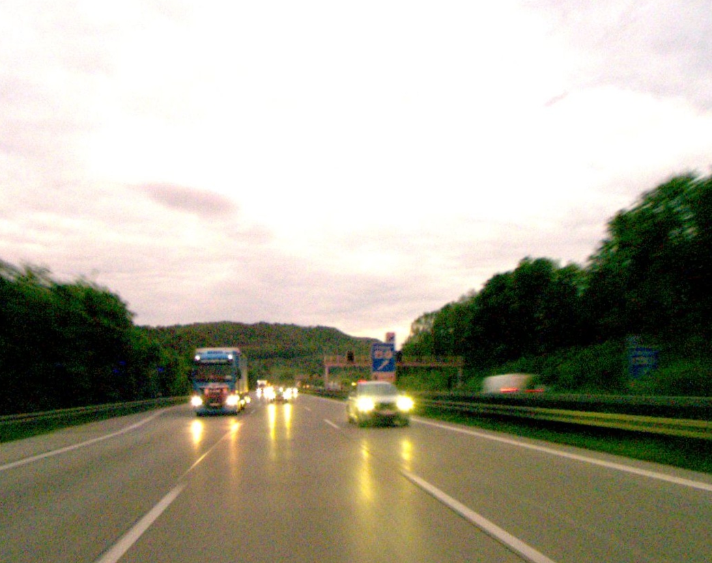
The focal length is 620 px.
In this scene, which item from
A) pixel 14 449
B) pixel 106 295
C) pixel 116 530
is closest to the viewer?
pixel 116 530

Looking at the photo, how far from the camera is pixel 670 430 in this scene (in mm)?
12351

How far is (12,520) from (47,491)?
2.35 meters

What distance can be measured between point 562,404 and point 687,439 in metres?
5.93

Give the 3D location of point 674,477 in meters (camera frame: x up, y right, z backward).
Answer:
(-3.26, 5.16, -10.57)

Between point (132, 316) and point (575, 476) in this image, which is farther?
point (132, 316)

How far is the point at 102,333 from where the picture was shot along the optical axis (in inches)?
1748

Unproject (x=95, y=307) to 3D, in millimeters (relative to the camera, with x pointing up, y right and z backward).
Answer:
(-1819, -20014, -45708)

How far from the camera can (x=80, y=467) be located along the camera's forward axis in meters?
12.4

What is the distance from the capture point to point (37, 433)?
21.3m

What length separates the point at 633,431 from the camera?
44.0 feet

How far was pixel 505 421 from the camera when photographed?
21.4 m

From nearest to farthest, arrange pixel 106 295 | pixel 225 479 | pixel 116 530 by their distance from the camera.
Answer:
pixel 116 530 < pixel 225 479 < pixel 106 295

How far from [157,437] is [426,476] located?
40.2ft

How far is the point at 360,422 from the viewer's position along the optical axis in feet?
83.5

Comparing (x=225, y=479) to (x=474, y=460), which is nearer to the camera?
(x=225, y=479)

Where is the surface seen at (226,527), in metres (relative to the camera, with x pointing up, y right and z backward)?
(-2.89, -1.54, -6.88)

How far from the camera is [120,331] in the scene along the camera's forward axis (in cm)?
4921

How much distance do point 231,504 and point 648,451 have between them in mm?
8502

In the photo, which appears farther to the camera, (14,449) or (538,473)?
(14,449)

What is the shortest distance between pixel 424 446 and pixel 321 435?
461 centimetres

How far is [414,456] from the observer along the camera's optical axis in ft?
45.1

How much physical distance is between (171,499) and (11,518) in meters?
2.24
